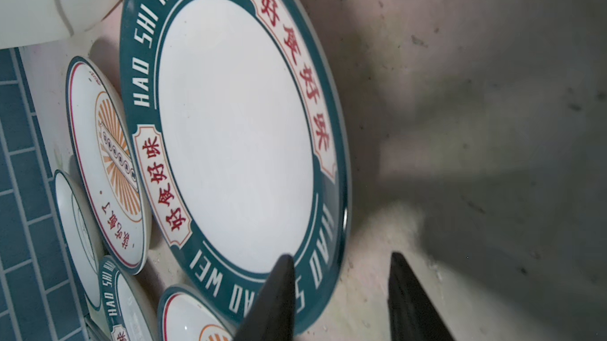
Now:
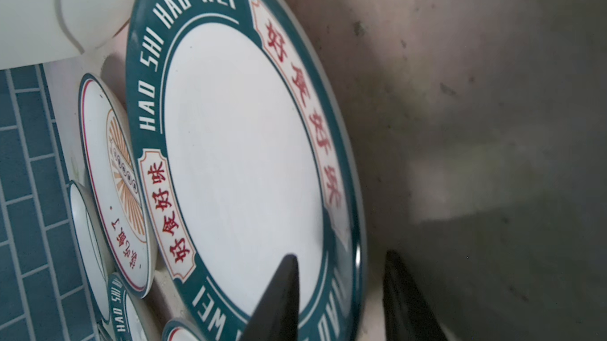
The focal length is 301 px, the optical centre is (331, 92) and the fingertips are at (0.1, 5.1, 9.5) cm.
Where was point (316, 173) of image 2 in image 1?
[306, 123]
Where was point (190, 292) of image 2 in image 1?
[188, 256]
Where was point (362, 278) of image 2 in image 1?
[347, 212]
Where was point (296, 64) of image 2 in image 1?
[288, 25]
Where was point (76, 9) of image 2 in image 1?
out of view
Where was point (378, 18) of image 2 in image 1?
out of view
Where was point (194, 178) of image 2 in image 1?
[189, 150]
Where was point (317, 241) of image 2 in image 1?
[308, 188]
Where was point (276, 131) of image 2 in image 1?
[270, 91]
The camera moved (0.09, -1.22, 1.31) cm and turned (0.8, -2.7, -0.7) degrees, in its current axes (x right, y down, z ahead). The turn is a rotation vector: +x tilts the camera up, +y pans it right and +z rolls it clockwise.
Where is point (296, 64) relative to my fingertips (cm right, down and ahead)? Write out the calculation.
In image 1: (288, 25)
Lens distortion: small, but non-square pixels can throw off triangulation
Depth by eye ≈ 8.2 cm
Right of the camera = (x - centre x) * depth / focal length = (296 - 331) * 8.2 / 301 = -1.0 cm
Down from the camera = (y - centre y) * depth / focal length = (64 - 92) * 8.2 / 301 = -0.8 cm
From the fingertips = (right, down, depth) - fingertips = (-1.0, -0.8, 8.2) - (0.1, 5.1, 9.5) = (-1.1, -5.9, -1.3) cm
Between the fingers? no
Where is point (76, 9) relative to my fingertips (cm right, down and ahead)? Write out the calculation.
In image 1: out of view, so can't triangulate
Depth by eye ≈ 15.3 cm
Right of the camera ≈ -13.0 cm
Down from the camera ≈ -4.0 cm
From the fingertips = (right, down, depth) - fingertips = (-13.0, -4.0, 15.3) - (0.1, 5.1, 9.5) = (-13.1, -9.1, 5.8) cm
Between the fingers? no
